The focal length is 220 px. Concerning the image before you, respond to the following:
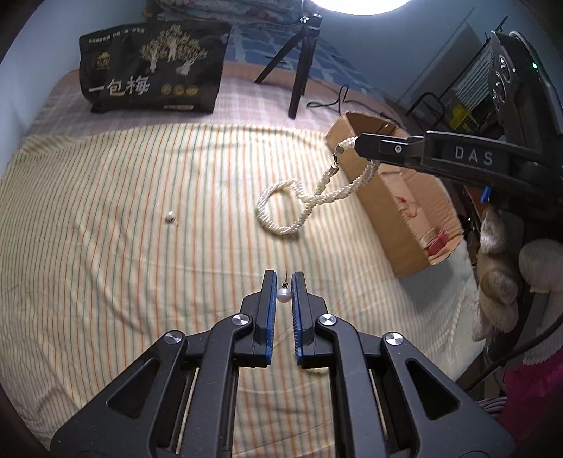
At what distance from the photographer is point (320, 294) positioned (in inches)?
8.78

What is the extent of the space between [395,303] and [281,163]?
24.8 centimetres

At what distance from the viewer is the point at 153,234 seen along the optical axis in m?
0.191

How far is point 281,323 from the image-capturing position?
0.196 meters

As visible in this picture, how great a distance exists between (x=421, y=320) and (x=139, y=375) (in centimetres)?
33.9

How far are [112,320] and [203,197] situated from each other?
0.163m

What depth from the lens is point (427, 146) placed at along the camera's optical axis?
0.085 metres

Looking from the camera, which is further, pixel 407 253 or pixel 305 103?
pixel 305 103

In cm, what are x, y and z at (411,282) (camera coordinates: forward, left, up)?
(27.5, -19.5, -9.0)

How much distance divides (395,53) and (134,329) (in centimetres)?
225.1

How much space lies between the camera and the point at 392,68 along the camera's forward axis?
142.9cm

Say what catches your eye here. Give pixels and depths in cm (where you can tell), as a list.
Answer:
- white twisted multi-strand pearl necklace (299, 208)
- small round white pearl earring (283, 294): 11.1 cm
- yellow striped cloth (105, 218): 17.4 cm

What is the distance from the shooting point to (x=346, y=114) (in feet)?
1.006

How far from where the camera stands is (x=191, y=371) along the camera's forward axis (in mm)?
58

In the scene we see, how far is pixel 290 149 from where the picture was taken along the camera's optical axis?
30.8 cm

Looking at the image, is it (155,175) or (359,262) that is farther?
(359,262)

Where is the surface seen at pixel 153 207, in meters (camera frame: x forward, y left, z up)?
(0.202, 0.136, 0.016)

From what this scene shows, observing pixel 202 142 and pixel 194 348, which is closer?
pixel 194 348
